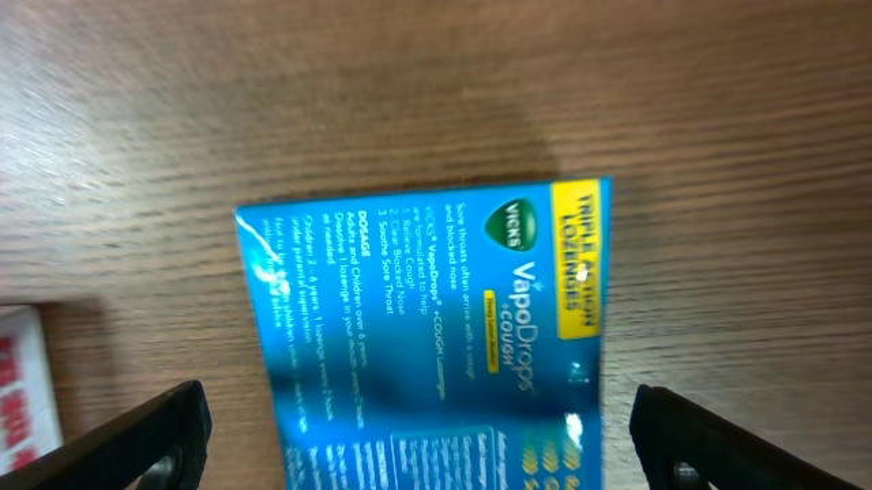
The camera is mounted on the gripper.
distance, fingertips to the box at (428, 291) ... 0.024 m.
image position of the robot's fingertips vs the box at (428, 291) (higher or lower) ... Lower.
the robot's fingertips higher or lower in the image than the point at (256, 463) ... Higher.
